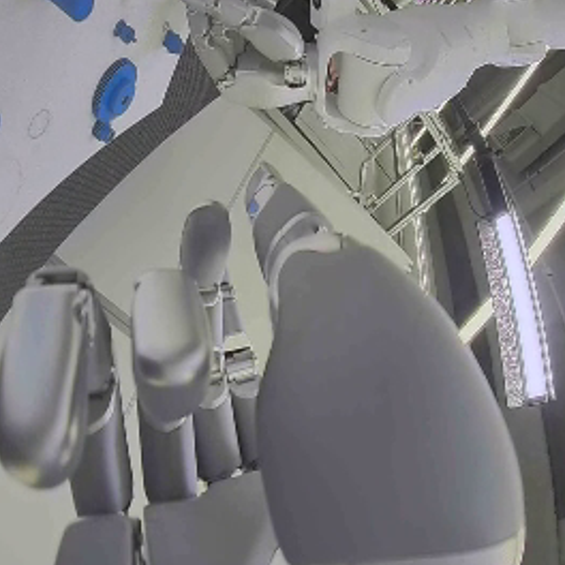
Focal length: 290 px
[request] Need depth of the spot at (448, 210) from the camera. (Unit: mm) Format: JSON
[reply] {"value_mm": 2711}
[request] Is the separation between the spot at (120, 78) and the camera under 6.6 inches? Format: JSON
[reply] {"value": false}
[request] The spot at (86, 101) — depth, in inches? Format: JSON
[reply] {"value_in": 9.2}
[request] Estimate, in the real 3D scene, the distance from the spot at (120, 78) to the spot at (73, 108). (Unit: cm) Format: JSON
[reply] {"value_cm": 5.7}
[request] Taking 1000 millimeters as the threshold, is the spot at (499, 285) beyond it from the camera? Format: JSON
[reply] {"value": false}
